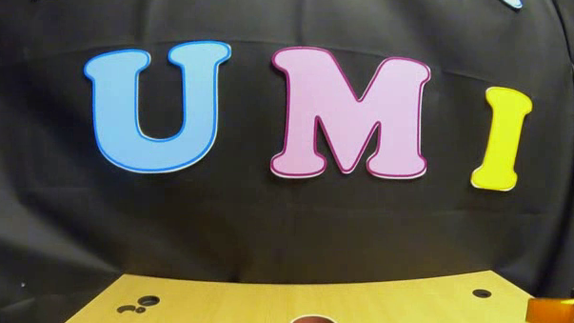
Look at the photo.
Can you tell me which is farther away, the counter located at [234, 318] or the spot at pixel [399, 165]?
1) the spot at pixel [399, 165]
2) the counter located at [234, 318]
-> 1) the spot at pixel [399, 165]
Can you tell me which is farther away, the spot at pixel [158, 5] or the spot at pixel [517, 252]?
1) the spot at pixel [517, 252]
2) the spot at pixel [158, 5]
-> 1) the spot at pixel [517, 252]
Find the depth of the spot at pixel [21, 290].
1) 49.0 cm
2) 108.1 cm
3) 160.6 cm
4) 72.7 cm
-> 1) 49.0 cm
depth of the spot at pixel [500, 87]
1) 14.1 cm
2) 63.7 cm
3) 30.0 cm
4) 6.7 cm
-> 2) 63.7 cm
